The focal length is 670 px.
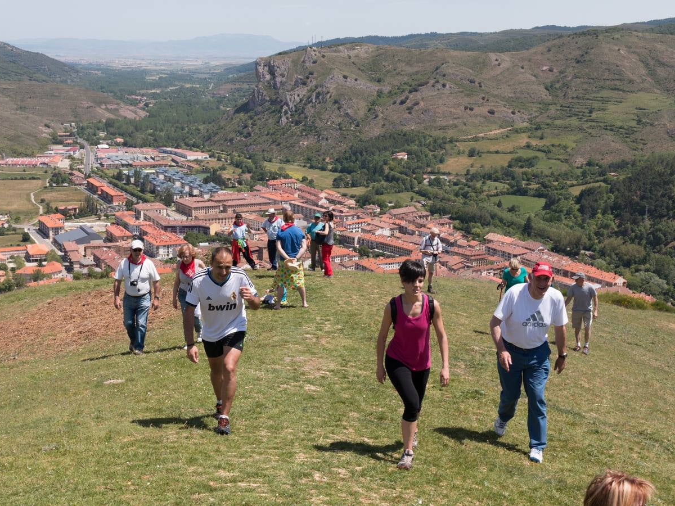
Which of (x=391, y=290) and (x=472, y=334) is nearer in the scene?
(x=472, y=334)

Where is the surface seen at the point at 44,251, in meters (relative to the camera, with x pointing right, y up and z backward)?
(-33.62, 0.15, -77.47)

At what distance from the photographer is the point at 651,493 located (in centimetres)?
414

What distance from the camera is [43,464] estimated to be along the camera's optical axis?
7532mm

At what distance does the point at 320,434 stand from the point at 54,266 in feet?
215

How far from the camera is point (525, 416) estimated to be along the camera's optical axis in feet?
34.5

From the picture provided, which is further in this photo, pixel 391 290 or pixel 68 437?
pixel 391 290

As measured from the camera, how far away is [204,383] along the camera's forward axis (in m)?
10.9

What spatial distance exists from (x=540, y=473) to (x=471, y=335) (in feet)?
27.8

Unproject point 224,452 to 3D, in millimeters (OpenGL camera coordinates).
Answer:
(-1328, -2340, -7875)

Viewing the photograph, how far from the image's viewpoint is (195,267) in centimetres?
1285

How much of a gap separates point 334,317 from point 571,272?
59.3 m

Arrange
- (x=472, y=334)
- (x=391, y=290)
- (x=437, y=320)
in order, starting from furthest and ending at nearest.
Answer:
(x=391, y=290)
(x=472, y=334)
(x=437, y=320)

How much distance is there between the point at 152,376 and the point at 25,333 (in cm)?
807

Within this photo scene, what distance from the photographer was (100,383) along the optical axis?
11.8 m

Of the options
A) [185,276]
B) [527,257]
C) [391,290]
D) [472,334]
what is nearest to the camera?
[185,276]

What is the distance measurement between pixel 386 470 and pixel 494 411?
11.6ft

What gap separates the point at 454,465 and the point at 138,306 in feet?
24.5

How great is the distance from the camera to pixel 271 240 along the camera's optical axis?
59.8 ft

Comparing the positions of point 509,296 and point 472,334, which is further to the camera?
point 472,334

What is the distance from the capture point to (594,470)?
8546mm

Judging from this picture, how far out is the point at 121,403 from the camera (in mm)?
10169

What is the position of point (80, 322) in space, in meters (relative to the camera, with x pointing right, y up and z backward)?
(-6.93, -1.88, -18.22)
